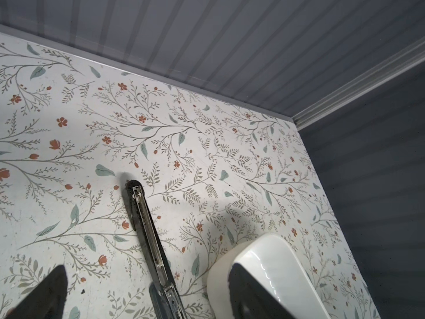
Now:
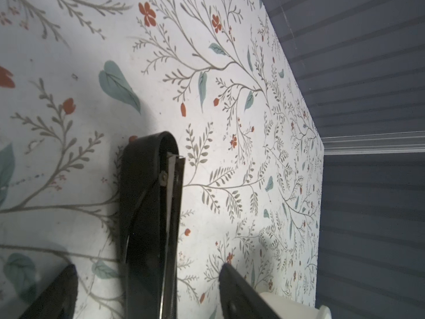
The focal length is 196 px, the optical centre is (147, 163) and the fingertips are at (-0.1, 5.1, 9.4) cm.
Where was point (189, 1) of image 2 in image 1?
[124, 121]
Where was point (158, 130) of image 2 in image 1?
[125, 178]
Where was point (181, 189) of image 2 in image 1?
[145, 198]
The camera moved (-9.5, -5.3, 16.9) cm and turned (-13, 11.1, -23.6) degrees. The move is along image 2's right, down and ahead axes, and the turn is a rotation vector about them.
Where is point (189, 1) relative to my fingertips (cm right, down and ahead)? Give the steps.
Same point in image 1: (124, 121)
Lens distortion: small
Without the rotation = (124, 121) rotated by (13, -11.1, 23.6) degrees = (113, 55)
Shift in x = 113 - 189 = -76 px
Pixels from centre = 113 - 147 = -34 px
Depth = (focal length * move right - pixels from centre * move ahead) / shift = (196 * (-9.5) - (-34) * 16.9) / (-76) = (-1862 - (-574.6)) / (-76) = -1287.4 / (-76) = 16.9 cm
Right of the camera ≈ 3.6 cm
Down from the camera ≈ -13.0 cm
From the fingertips = (right, down, depth) - fingertips = (3.6, -13.0, 16.9) - (-0.1, 5.1, 9.4) = (3.7, -18.1, 7.5) cm
Would the fingertips close on that exact spot? no
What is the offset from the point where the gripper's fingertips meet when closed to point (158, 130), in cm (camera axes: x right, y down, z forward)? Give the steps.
Same point in image 1: (125, 178)
Lens distortion: small
Without the rotation = (125, 178) rotated by (13, -11.1, 23.6) degrees = (90, 115)
Shift in x = 90 - 158 = -68 px
Pixels from centre = 90 - 147 = -57 px
Depth = (focal length * move right - pixels from centre * move ahead) / shift = (196 * (-9.5) - (-57) * 16.9) / (-68) = (-1862 - (-963.3)) / (-68) = -898.7 / (-68) = 13.2 cm
Right of the camera = (x - centre x) * depth / focal length = (158 - 147) * 13.2 / 196 = 0.7 cm
Down from the camera = (y - centre y) * depth / focal length = (130 - 163) * 13.2 / 196 = -2.2 cm
From the fingertips = (right, down, depth) - fingertips = (0.7, -2.2, 13.2) - (-0.1, 5.1, 9.4) = (0.8, -7.3, 3.8) cm
Would the fingertips close on that exact spot? no
